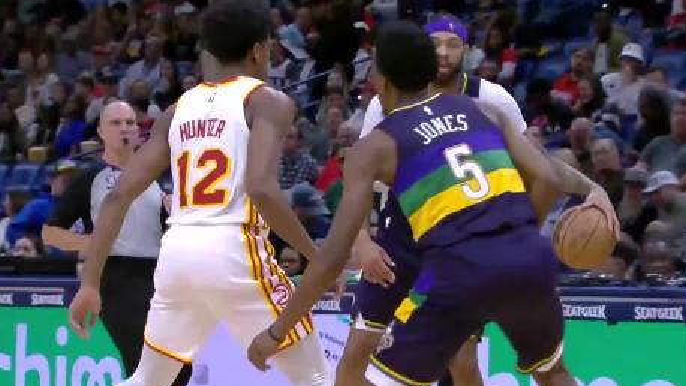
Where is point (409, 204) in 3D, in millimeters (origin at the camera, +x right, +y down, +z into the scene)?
(236, 40, 6243)

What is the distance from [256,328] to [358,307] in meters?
0.75

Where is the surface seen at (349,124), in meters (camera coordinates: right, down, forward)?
(0.06, -0.56, 14.65)

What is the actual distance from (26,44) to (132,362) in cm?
1392

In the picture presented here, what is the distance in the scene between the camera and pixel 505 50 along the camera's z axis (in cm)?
1651

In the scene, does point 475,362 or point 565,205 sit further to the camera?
point 565,205

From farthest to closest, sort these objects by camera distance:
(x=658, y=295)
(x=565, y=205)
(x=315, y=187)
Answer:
(x=315, y=187) > (x=565, y=205) > (x=658, y=295)

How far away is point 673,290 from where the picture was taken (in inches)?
354

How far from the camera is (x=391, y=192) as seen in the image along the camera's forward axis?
7.06 metres

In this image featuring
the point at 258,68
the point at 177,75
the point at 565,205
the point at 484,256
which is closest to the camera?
the point at 484,256

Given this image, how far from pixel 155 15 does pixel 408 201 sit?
15507 mm

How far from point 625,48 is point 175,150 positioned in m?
8.05

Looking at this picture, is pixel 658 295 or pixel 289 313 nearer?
pixel 289 313

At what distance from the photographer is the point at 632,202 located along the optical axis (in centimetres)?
1163

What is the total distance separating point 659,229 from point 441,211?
480cm

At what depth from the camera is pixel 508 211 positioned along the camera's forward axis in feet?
20.2

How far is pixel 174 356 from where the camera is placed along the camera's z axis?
7015 mm

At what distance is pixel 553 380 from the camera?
6.45 metres

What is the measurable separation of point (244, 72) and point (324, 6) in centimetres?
1217

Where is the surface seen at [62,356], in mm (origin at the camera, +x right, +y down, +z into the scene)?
(-1880, 1098, 11796)

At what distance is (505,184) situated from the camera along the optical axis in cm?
623

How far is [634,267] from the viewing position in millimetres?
10205

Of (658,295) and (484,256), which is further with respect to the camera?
(658,295)
